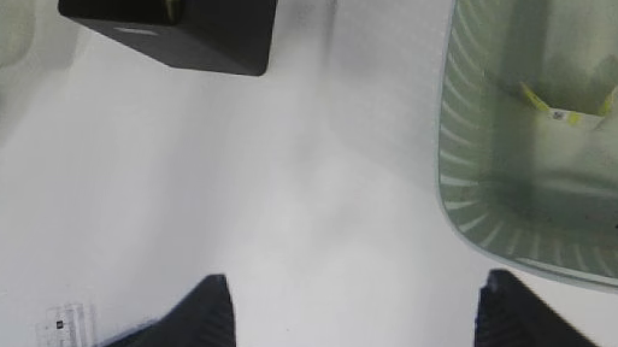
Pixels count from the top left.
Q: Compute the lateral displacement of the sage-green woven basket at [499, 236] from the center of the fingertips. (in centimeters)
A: right by 7.4 cm
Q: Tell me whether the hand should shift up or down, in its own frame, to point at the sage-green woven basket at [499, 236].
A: down
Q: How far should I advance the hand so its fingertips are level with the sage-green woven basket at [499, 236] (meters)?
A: 0.143 m
